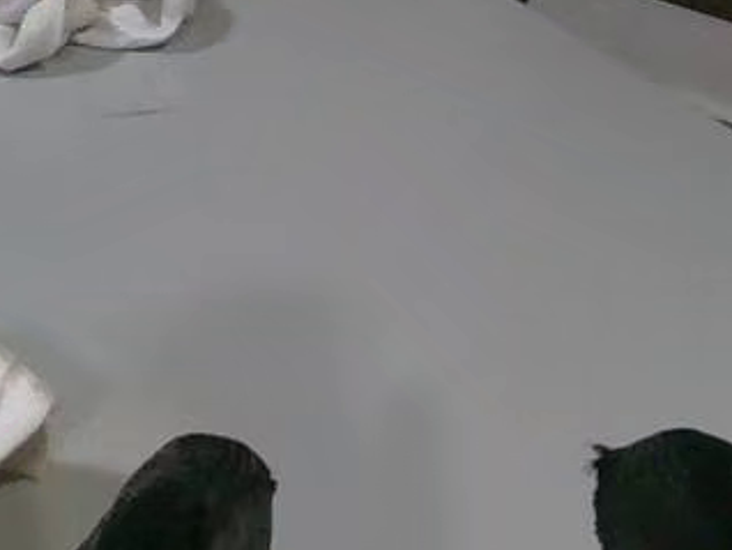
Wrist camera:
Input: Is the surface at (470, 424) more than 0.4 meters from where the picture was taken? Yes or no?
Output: No
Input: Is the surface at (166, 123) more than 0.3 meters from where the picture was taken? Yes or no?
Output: Yes
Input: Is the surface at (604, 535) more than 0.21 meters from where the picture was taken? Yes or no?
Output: No
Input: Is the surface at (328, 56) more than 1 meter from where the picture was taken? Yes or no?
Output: No
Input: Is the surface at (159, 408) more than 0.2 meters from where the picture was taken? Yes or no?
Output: Yes
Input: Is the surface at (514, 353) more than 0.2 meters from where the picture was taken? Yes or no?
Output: Yes
